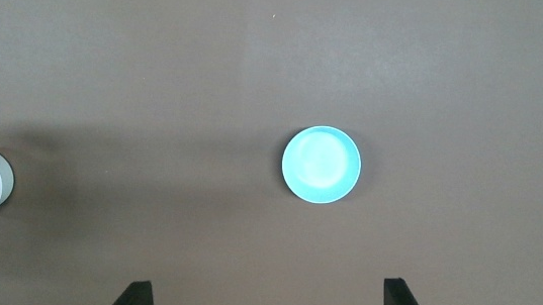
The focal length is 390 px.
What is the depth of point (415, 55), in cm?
62.0
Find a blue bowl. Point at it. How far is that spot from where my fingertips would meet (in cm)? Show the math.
Where the fingertips would meet: pixel (269, 286), depth ≈ 16.4 cm
Blue bowl: pixel (323, 163), depth ≈ 62.3 cm
Ahead = object depth - fingertip depth = 62.3 - 16.4 = 45.9 cm
Right of the fingertips ≈ 5.6 cm
Down from the fingertips ≈ -2.9 cm
Total distance = sqrt(ahead^2 + right^2 + down^2) = sqrt(45.9^2 + 5.6^2 + (-2.9)^2) = 46.3 cm
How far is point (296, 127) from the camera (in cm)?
63.7
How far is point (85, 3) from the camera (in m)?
0.612
